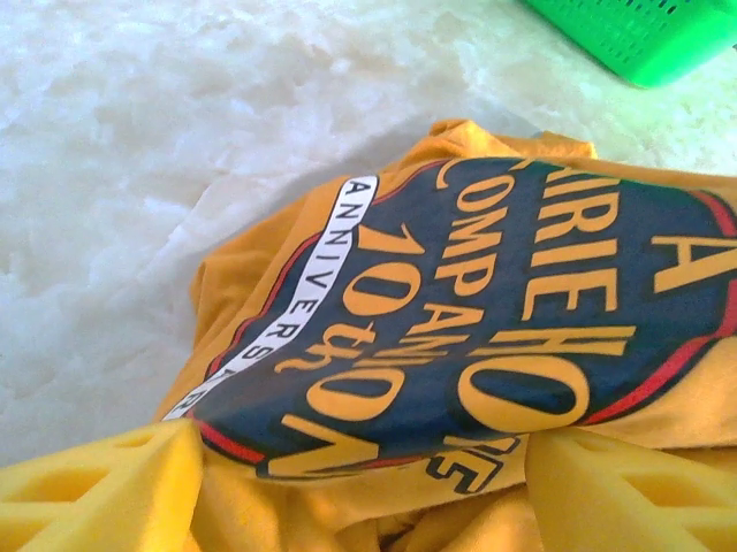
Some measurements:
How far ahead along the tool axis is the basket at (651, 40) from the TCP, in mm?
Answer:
300 mm
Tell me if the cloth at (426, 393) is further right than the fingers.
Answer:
yes
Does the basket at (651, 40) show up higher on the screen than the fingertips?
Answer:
yes
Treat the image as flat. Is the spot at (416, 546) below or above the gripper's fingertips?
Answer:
below
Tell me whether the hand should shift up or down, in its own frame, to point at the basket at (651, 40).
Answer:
up
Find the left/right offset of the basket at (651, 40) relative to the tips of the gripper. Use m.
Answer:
right by 0.207 m
